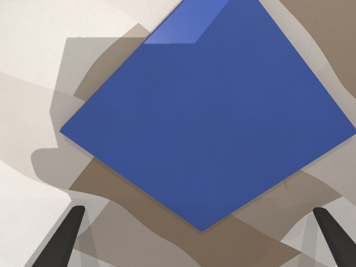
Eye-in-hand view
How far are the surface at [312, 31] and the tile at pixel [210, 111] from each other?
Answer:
roughly 40 millimetres
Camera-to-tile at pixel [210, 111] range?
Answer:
Its depth is about 102 millimetres.
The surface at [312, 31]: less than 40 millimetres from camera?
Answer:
Nope
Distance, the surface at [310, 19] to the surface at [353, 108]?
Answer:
I'd say 38 millimetres.
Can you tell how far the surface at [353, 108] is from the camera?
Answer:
The depth is 106 millimetres.
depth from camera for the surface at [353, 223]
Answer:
Roughly 139 millimetres.
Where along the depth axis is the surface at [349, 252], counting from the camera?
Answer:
107 millimetres from the camera.
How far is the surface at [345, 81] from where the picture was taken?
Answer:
About 100 millimetres.
